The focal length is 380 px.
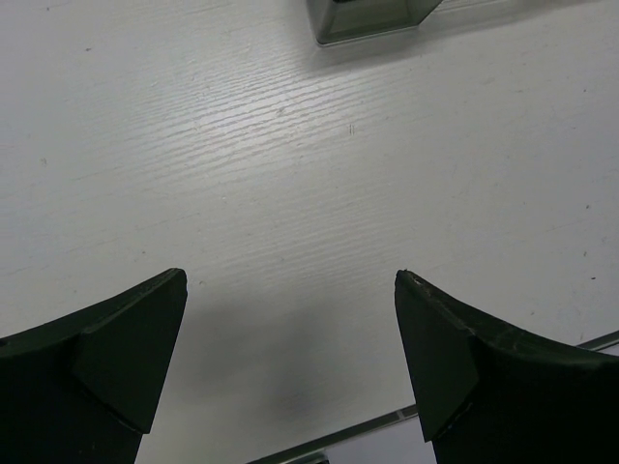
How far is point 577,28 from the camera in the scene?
0.266 meters

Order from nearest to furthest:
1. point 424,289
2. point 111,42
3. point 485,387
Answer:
point 485,387
point 424,289
point 111,42

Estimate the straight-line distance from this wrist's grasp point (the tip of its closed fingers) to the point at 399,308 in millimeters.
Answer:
44

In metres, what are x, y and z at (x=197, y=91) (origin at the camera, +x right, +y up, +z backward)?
(-0.067, 0.092, -0.241)

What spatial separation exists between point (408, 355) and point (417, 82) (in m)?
0.197

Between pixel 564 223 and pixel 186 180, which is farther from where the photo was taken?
pixel 564 223

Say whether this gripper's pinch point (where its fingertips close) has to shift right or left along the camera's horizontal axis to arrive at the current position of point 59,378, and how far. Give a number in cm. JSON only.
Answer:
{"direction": "left", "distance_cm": 4.3}

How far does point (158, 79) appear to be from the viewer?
0.781ft

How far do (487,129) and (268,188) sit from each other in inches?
6.28

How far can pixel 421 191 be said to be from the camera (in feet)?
0.864

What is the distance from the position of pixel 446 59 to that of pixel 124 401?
10.65 inches

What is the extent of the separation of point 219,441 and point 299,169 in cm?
19.6

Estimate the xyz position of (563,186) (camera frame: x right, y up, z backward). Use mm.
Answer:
(191, 36, -275)

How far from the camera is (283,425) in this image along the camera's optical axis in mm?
267

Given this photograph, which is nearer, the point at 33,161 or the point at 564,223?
the point at 33,161

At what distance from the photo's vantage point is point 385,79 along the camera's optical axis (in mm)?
254

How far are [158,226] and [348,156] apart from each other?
0.134 meters

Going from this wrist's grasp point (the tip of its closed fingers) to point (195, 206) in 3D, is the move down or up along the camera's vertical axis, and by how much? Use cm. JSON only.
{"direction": "up", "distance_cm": 3.6}

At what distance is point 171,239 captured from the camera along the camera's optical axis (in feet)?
0.813

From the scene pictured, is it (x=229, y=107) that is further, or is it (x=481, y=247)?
(x=481, y=247)

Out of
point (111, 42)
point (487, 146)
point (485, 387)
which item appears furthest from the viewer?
point (487, 146)

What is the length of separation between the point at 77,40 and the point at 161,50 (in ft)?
0.163

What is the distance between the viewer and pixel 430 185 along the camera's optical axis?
264mm

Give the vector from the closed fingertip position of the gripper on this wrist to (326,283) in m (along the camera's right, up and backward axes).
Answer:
(0.022, -0.016, -0.112)

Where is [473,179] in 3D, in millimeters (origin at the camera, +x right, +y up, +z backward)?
(121, 40, -267)

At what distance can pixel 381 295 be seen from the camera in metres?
0.267

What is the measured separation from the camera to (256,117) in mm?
247
